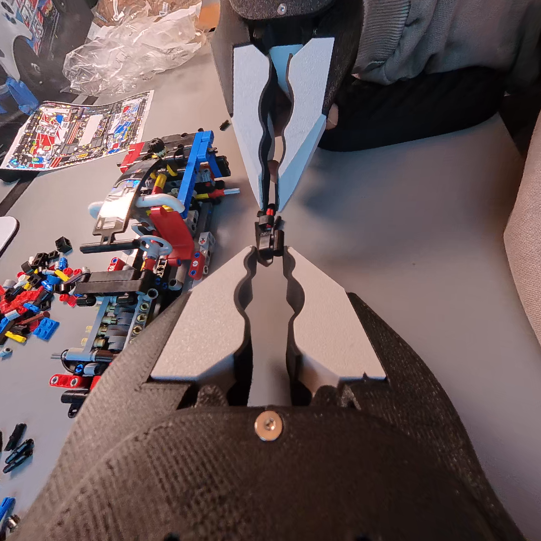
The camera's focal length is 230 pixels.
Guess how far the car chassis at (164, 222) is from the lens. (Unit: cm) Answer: 17.7
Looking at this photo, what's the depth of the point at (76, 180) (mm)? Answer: 312
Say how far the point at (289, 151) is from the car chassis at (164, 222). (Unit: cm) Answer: 10.8
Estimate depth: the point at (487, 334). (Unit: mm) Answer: 140
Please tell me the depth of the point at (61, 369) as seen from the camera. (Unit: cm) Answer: 18.6
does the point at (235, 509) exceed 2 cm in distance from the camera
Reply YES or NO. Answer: YES
